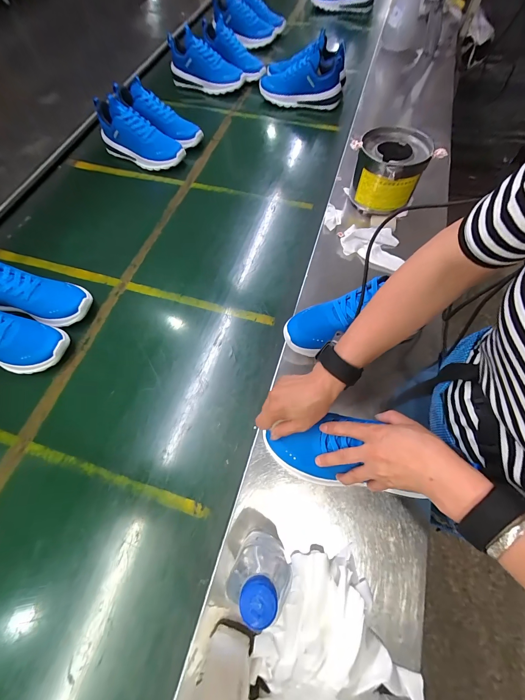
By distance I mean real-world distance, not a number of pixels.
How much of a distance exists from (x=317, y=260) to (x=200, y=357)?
0.324m

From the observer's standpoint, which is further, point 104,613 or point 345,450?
point 104,613

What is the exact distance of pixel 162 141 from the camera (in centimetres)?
72.9

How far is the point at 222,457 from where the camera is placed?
45.3 centimetres

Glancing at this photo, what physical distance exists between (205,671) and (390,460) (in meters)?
0.263

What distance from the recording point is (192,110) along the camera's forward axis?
0.891 m

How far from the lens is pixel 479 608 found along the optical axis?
2.821 feet

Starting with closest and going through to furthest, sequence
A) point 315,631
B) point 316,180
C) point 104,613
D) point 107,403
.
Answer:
point 315,631 → point 104,613 → point 107,403 → point 316,180

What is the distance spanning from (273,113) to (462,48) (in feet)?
2.923

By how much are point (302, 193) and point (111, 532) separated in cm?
81.9

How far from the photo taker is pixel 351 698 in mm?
293

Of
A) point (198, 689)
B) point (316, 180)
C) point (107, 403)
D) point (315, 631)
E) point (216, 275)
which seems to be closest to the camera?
point (198, 689)

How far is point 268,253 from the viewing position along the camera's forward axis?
63.1 cm

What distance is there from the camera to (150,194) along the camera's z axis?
2.525ft

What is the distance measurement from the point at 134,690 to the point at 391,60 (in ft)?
5.244

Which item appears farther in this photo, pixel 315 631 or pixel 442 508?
pixel 315 631

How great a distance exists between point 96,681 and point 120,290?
0.598 metres

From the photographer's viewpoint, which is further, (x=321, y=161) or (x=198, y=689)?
(x=321, y=161)

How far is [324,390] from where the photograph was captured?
340mm

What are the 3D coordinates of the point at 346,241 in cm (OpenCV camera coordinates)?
(17.4, -22.6, 58.2)

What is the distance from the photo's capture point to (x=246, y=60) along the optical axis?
0.911m

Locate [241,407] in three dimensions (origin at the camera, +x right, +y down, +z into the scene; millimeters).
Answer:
(-37, 101, 486)

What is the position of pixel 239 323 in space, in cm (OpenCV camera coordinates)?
(-4.6, -5.3, 55.5)
